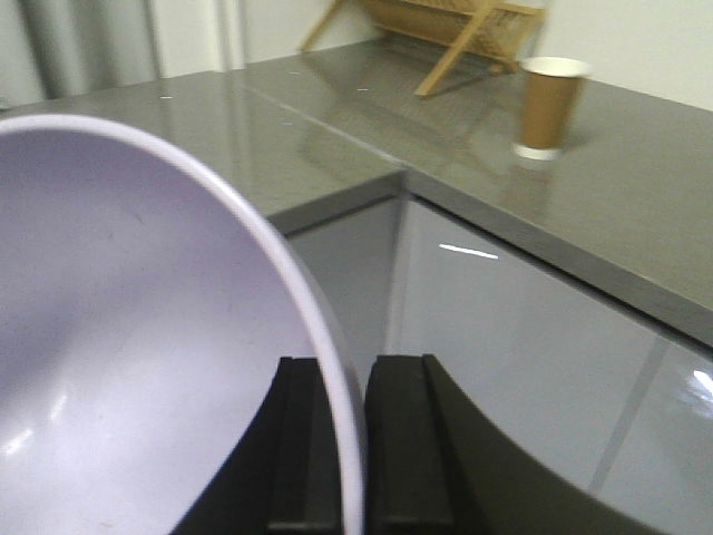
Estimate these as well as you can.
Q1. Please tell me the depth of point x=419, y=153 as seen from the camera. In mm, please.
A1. Roughly 867 mm.

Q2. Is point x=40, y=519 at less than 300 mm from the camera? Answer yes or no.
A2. yes

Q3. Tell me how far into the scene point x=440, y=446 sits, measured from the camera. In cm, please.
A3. Maybe 8.6 cm.

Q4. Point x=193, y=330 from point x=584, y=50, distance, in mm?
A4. Just about 1273 mm.

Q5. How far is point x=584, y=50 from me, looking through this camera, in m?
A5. That's 1.208 m.

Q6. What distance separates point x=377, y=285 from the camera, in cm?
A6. Roughly 95.4 cm from the viewpoint.

